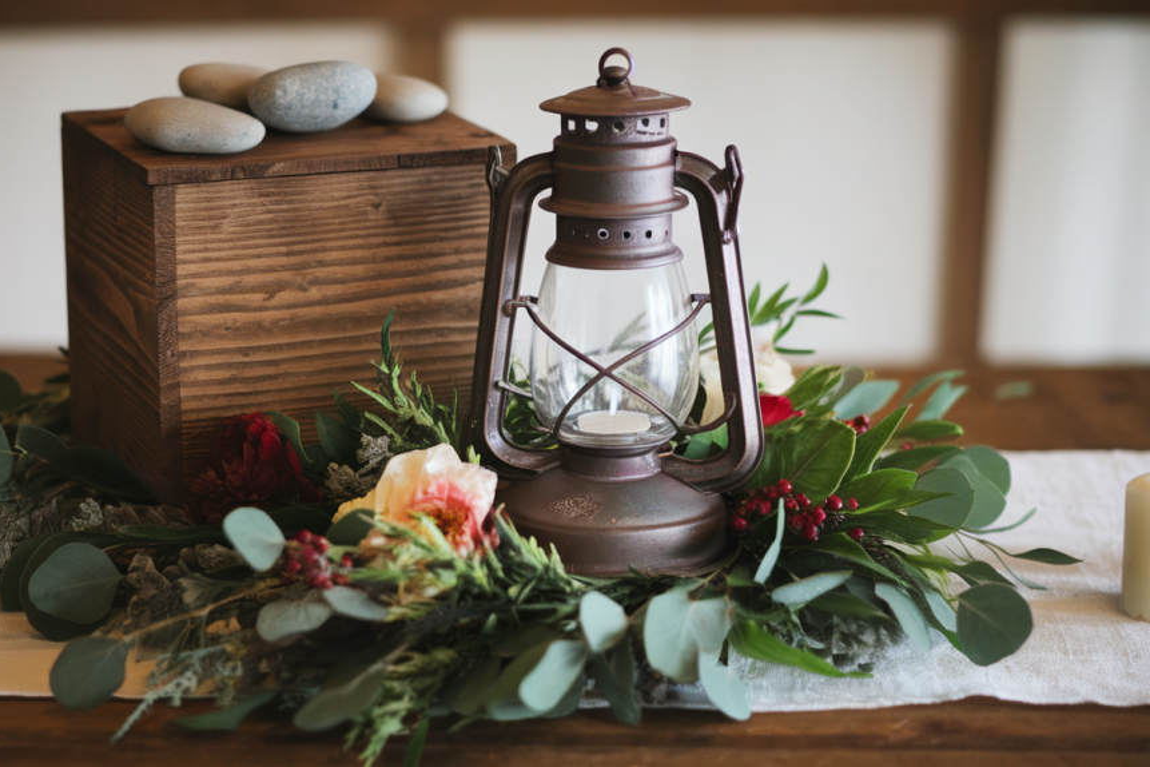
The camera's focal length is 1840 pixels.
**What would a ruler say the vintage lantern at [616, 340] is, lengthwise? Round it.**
Around 10 in

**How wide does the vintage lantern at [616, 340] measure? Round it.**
Around 5 in

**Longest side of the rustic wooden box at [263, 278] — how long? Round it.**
Around 10 in

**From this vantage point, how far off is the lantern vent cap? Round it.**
Around 34 in

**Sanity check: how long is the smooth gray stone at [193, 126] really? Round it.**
Around 3 in

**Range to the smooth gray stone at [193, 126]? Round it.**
Around 37 in

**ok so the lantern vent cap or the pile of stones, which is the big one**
The pile of stones

